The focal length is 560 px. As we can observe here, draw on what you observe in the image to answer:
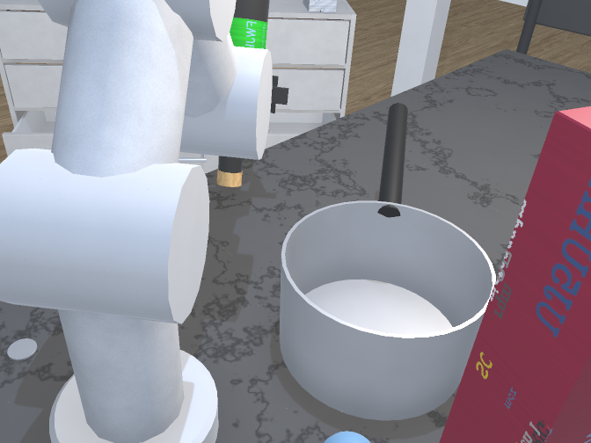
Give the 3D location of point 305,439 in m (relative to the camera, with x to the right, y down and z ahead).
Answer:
(0.008, 0.162, 0.417)

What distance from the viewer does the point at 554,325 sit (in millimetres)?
245

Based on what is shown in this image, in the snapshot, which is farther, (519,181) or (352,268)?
(519,181)

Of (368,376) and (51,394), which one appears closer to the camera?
(368,376)

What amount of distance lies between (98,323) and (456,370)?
26.7cm

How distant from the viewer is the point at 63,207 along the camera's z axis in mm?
269

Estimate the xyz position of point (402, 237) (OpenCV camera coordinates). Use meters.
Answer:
(0.101, 0.015, 0.529)

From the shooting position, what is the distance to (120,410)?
34.7 cm

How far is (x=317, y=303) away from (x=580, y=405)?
295 millimetres

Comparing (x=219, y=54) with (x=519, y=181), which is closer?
(x=219, y=54)

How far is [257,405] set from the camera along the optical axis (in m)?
0.44

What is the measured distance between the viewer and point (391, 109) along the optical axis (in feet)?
2.06

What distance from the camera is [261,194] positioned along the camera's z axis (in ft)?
2.26

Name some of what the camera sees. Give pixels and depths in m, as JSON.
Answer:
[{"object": "coin", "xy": [22, 349], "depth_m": 0.468}, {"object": "pot", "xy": [382, 291], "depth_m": 0.551}]

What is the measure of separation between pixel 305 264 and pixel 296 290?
0.356ft

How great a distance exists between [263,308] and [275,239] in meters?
0.11

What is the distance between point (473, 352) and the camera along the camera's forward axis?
302 mm

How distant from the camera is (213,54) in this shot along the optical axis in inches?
14.45
